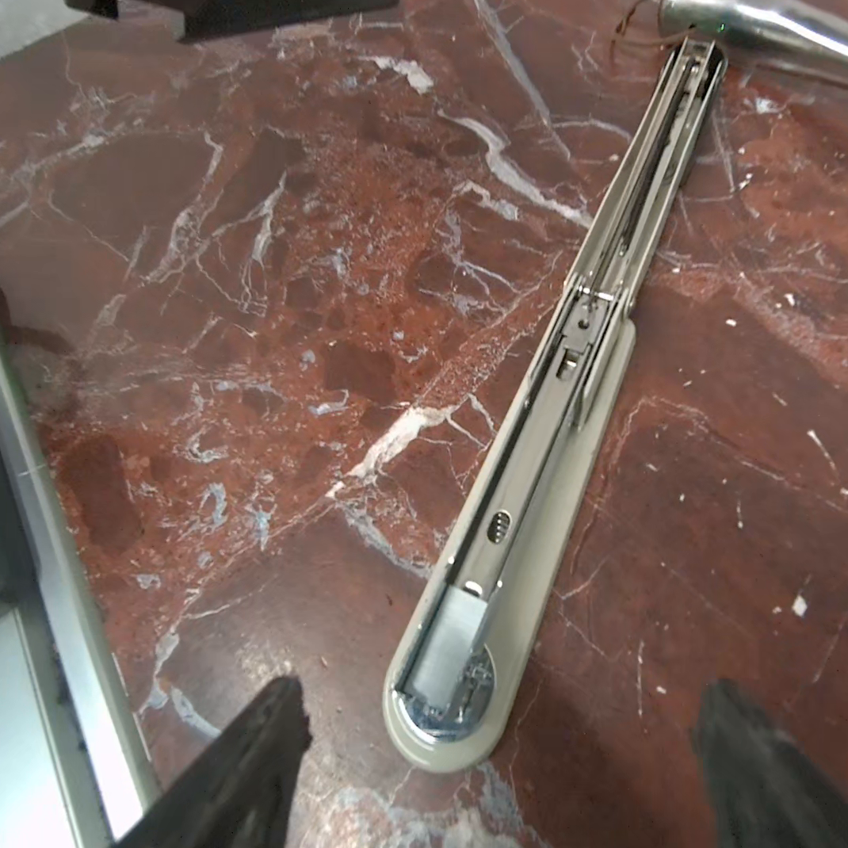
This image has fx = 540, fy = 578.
Input: left/right distance from the fingertips to the staple strip at (450, 636)
Give it in millimeters. Number only. Count left as positive.
Output: 10
Input: How far does the hand have to reach forward to get level with the staple strip at (450, 636) (millimeters)? Number only.
Output: 37
